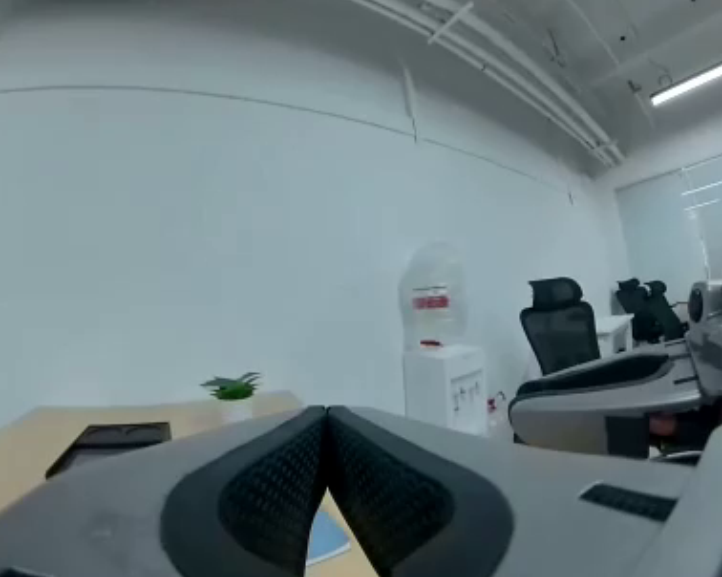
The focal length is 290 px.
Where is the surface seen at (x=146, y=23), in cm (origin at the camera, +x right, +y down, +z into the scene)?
(-107.0, -137.5, 88.5)

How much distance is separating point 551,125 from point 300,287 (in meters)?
3.923

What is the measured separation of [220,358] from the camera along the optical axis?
1018 millimetres

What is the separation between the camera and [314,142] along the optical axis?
4.340 feet

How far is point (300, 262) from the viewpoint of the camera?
1225 mm

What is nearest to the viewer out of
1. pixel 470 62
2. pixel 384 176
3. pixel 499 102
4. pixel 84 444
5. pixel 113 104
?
pixel 84 444

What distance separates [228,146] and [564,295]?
1874 millimetres

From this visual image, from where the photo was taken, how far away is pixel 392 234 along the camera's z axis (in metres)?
1.505

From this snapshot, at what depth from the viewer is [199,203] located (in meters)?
1.016

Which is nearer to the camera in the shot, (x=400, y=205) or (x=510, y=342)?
(x=400, y=205)

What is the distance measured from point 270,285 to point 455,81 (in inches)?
90.58

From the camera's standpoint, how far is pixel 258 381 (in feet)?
3.569

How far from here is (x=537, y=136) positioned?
277.1 centimetres

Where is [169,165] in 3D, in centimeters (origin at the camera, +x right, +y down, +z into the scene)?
(-77.6, -50.2, 95.6)

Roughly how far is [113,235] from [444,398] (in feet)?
4.931

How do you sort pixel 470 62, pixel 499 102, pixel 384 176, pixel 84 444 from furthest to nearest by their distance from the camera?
pixel 499 102 → pixel 470 62 → pixel 384 176 → pixel 84 444

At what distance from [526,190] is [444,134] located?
105.9cm

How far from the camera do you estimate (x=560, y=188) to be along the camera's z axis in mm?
2878

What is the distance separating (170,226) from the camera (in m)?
0.952

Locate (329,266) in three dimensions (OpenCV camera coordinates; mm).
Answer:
(-141, -99, 1297)

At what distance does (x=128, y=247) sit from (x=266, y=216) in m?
0.571

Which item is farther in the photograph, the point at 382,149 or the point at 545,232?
the point at 545,232
